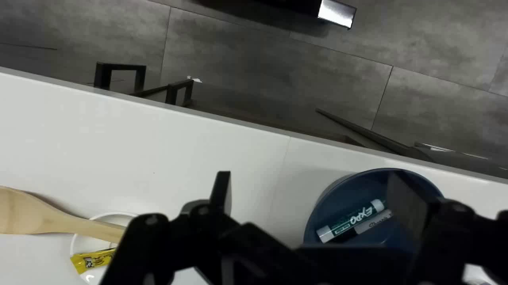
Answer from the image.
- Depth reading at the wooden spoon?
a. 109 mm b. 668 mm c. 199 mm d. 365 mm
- d.
